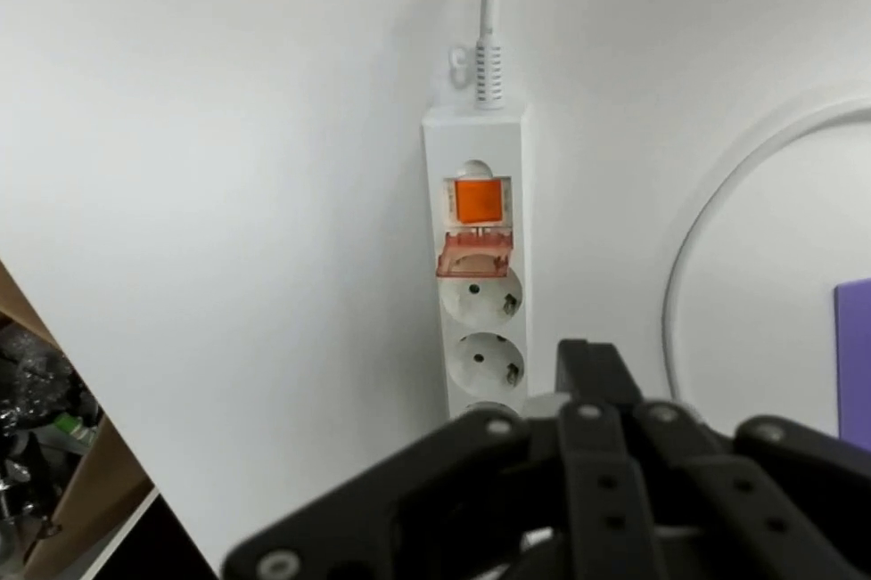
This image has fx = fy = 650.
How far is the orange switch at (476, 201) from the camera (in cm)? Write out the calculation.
Physical size ≈ 2.1 cm
Edge pixels: (456, 201), (502, 201)
Size in pixels = 502 − 456 = 46 px
Depth = focal length × physical size / size in pixels = 650 × 2.1 / 46 = 29.7 cm
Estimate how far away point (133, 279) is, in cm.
39.5
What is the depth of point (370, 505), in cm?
9.7
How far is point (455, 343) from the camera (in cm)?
34.2
